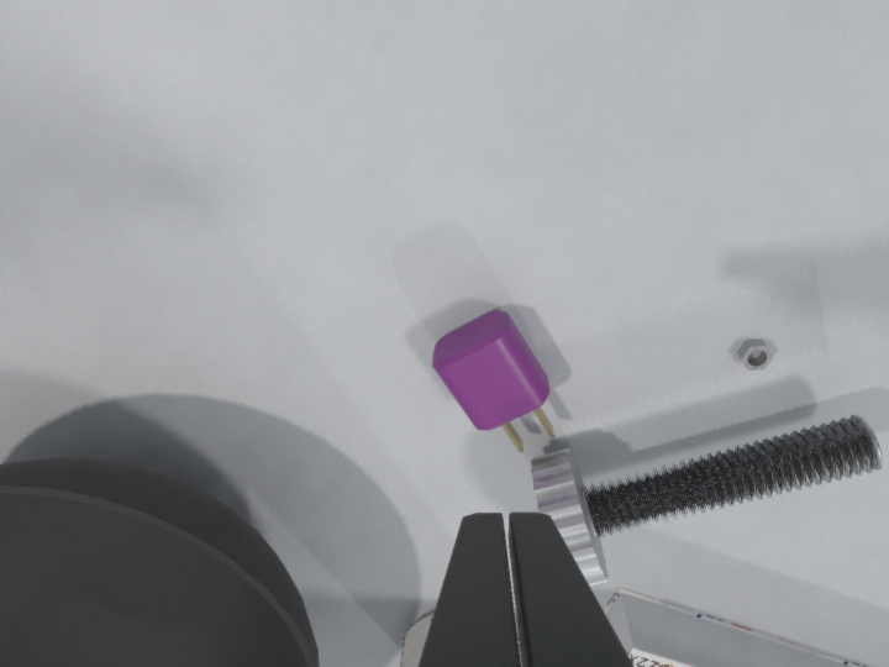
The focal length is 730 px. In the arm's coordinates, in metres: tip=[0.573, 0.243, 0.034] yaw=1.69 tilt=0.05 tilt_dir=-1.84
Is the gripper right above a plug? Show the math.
Plug: at (493, 373)
Spot straight below the gripper: (491, 255)
Gap right in the picture ≈ 0.001 m
Gap up in the picture ≈ -0.033 m
Picture right, in the arm's axes = (cos(yaw), sin(yaw)) = (cos(1.69), sin(1.69)) = (-0.119, 0.993)
Picture up, in the arm's axes = (-sin(yaw), cos(yaw)) = (-0.993, -0.119)
Move = gap right × picture right + gap up × picture up = 0.001 × (-0.119, 0.993) + (-0.033) × (-0.993, -0.119) = (0.033, 0.005) m
Goal = tip + move = (0.573, 0.243) + (0.033, 0.005) = (0.606, 0.248) m
Length of the move = √(0.033² + 0.005²) = 0.033 m
Lined up (within 0.02 m)? 0.033 ≥ 0.02, so no
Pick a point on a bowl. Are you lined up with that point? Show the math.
Bowl: at (137, 573)
Spot straight below the gripper: (491, 255)
Gap right in the picture ≈ -0.149 m
Gap up in the picture ≈ -0.144 m
Picture right, in the arm's axes = (cos(yaw), sin(yaw)) = (cos(1.69), sin(1.69)) = (-0.119, 0.993)
Picture up, in the arm's axes = (-sin(yaw), cos(yaw)) = (-0.993, -0.119)
Move = gap right × picture right + gap up × picture up = -0.149 × (-0.119, 0.993) + (-0.144) × (-0.993, -0.119) = (0.161, -0.131) m
Goal = tip + move = (0.573, 0.243) + (0.161, -0.131) = (0.734, 0.112) m
Length of the move = √(0.161² + (-0.131)²) = 0.208 m
Lined up (within 0.02 m)? 0.208 ≥ 0.02, so no
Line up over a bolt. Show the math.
Bolt: at (697, 483)
Spot straight below the gripper: (491, 255)
Gap right in the picture ≈ 0.071 m
Gap up in the picture ≈ -0.072 m
Picture right, in the arm's axes = (cos(yaw), sin(yaw)) = (cos(1.69), sin(1.69)) = (-0.119, 0.993)
Picture up, in the arm's axes = (-sin(yaw), cos(yaw)) = (-0.993, -0.119)
Move = gap right × picture right + gap up × picture up = 0.071 × (-0.119, 0.993) + (-0.072) × (-0.993, -0.119) = (0.063, 0.079) m
Goal = tip + move = (0.573, 0.243) + (0.063, 0.079) = (0.636, 0.322) m
Length of the move = √(0.063² + 0.079²) = 0.101 m
Already lined up (within 0.02 m)? 0.101 ≥ 0.02, so no
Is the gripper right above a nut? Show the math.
Nut: at (759, 360)
Spot straight below the gripper: (491, 255)
Gap right in the picture ≈ 0.095 m
Gap up in the picture ≈ -0.039 m
Picture right, in the arm's axes = (cos(yaw), sin(yaw)) = (cos(1.69), sin(1.69)) = (-0.119, 0.993)
Picture up, in the arm's axes = (-sin(yaw), cos(yaw)) = (-0.993, -0.119)
Move = gap right × picture right + gap up × picture up = 0.095 × (-0.119, 0.993) + (-0.039) × (-0.993, -0.119) = (0.027, 0.099) m
Goal = tip + move = (0.573, 0.243) + (0.027, 0.099) = (0.600, 0.342) m
Length of the move = √(0.027² + 0.099²) = 0.103 m
Lined up (within 0.02 m)? 0.103 ≥ 0.02, so no
